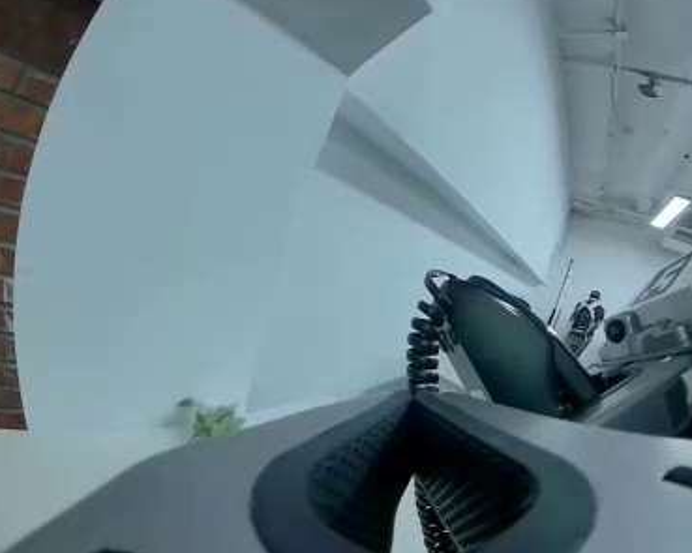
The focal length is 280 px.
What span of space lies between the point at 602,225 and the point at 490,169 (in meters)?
4.42

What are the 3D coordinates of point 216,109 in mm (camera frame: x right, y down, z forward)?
(-196, -235, 367)

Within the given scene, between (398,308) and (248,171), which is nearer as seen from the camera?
(248,171)

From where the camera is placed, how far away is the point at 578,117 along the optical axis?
195.2 cm

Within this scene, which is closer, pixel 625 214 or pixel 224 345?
pixel 224 345

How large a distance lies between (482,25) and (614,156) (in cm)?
324.2

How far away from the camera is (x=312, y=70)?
42.5 centimetres

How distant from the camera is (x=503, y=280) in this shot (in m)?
2.42

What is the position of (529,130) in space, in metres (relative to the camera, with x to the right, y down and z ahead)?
(1.076, -0.888, 1.332)

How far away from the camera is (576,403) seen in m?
0.10

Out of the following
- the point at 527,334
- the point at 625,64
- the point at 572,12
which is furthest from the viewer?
the point at 625,64

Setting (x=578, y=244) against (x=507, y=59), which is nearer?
(x=507, y=59)

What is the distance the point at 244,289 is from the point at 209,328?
91 millimetres

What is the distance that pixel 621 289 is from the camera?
10.622 feet

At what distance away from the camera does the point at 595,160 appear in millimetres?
2445

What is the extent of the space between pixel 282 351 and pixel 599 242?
521.4 centimetres

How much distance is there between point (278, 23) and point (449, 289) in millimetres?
485

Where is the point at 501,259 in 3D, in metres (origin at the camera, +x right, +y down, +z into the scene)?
(1.310, -0.133, 2.151)

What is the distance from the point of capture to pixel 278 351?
861 mm

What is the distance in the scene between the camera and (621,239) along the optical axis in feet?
10.84

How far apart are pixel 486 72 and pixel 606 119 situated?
2.24 m

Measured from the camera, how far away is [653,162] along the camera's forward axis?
193.5 centimetres

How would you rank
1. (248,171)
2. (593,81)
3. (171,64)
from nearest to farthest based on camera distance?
(171,64) < (248,171) < (593,81)
